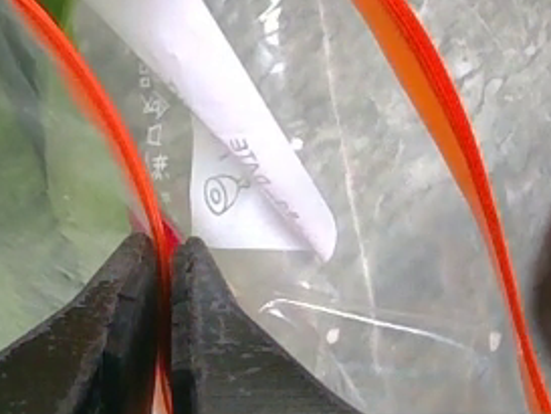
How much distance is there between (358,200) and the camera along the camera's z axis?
17.73 inches

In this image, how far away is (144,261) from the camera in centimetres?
12.7

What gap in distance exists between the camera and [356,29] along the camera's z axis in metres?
0.458

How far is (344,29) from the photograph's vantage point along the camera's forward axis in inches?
17.87

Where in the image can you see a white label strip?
(194,61)

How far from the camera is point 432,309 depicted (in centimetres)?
47.0

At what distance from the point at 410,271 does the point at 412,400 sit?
0.065 metres

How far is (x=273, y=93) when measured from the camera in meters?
0.428

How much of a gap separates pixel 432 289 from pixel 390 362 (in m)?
0.047

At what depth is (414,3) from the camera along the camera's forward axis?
1.579 ft

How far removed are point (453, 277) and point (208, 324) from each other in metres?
0.392

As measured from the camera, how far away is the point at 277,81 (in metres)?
0.430

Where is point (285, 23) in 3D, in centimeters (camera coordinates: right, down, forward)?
(0.4, -9.2, 43.5)

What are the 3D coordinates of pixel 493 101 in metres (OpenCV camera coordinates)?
(0.123, -0.061, 0.507)

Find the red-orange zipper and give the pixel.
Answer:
[13,1]
